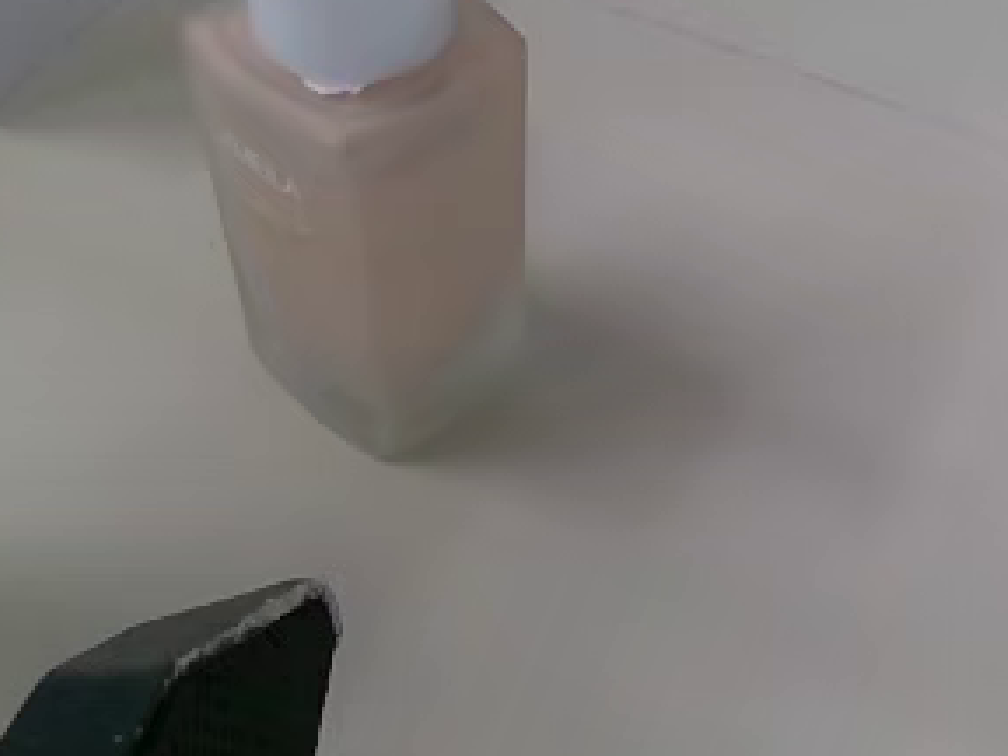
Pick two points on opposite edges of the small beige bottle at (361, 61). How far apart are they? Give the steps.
True span ≈ 4.1 cm
Edge pixels: (187, 61), (523, 61)
Apparent span = 523 − 187 = 336 px
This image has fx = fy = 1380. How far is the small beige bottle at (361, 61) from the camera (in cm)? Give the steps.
Depth = focal length × true span ÷ apparent span = 1380 × 4.1 ÷ 336 = 16.8 cm
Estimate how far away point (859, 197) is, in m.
0.255
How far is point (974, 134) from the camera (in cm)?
26.9
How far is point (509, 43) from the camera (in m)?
0.173
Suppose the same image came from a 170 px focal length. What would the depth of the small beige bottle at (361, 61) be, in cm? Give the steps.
Depth = focal length × true span ÷ apparent span = 170 × 4.1 ÷ 336 = 2.1 cm
